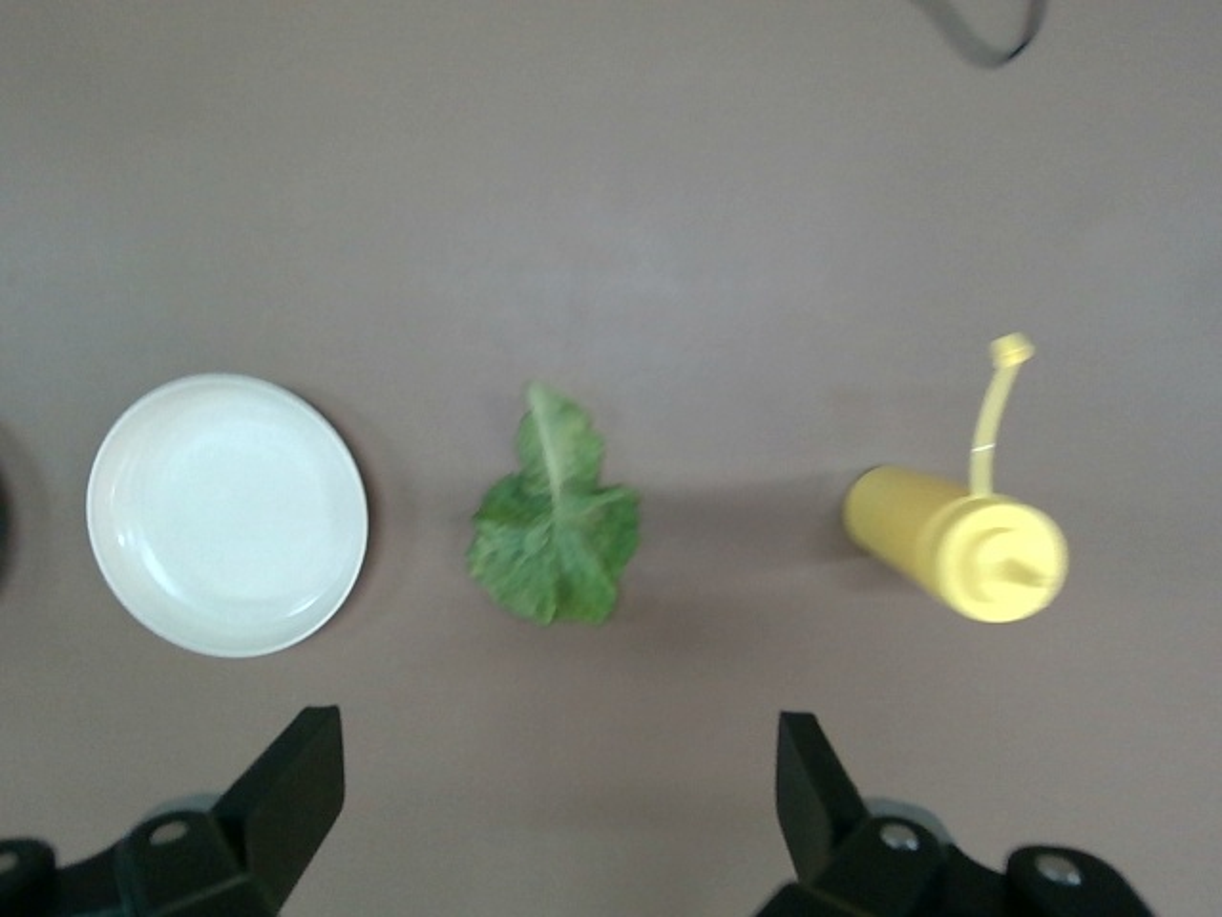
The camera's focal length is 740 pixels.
[request] Reading the scene left to right like a line of text, which comes first, the leaf or the yellow squeeze bottle at pixel 982,549?
[reply] the leaf
[request] If you widened the canvas to add room next to the yellow squeeze bottle at pixel 982,549 on the side away from the leaf, which edge would you extend, right or left?
[reply] right
[request] To move the plate at pixel 226,511 farther from the middle of the picture, which way would it have to go, left or right?
[reply] left
[request] If a background remover erased everything farther away than the nearer of the yellow squeeze bottle at pixel 982,549 and the leaf, would the yellow squeeze bottle at pixel 982,549 be erased?
[reply] no
[request] Which of the yellow squeeze bottle at pixel 982,549 or the leaf could the wrist camera touch with a shorter straight move?
[reply] the yellow squeeze bottle
